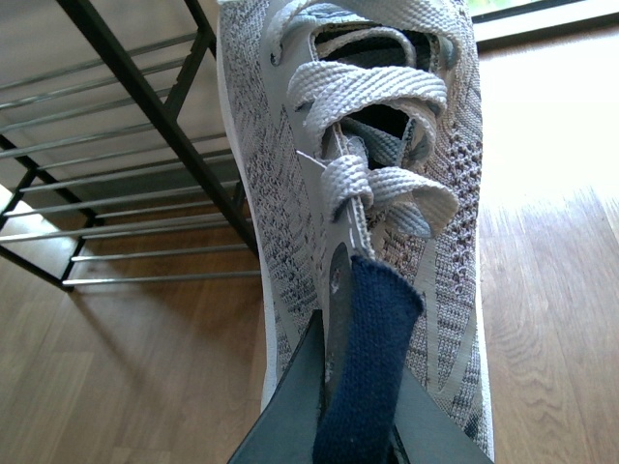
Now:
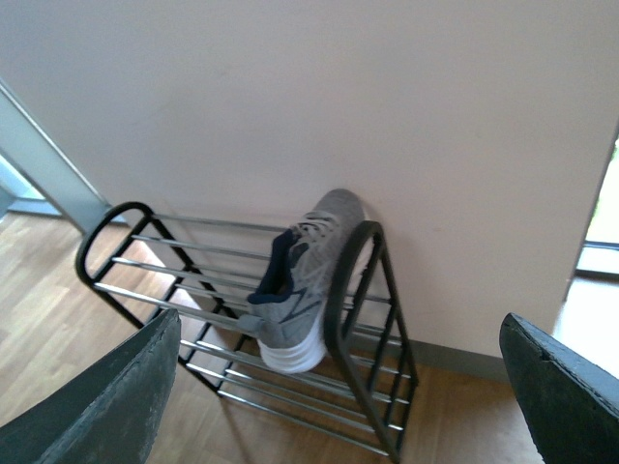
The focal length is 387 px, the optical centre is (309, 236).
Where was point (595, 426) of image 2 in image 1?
on the gripper
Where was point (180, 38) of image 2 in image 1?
out of view
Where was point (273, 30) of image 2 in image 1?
out of view
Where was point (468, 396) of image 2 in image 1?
hidden
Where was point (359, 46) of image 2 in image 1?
out of view
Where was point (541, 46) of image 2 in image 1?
out of view
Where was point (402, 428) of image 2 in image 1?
hidden
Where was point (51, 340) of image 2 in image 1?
out of view
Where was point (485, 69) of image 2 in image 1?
out of view
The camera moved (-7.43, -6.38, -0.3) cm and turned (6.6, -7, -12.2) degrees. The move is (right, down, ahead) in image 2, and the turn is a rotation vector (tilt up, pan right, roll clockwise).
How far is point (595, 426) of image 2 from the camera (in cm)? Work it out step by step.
Match in image 1: it moves with the camera, so can't triangulate
Depth ≈ 6.9 cm
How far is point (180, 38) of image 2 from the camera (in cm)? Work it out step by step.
Match in image 1: out of view, so can't triangulate
Depth ≈ 45.3 cm
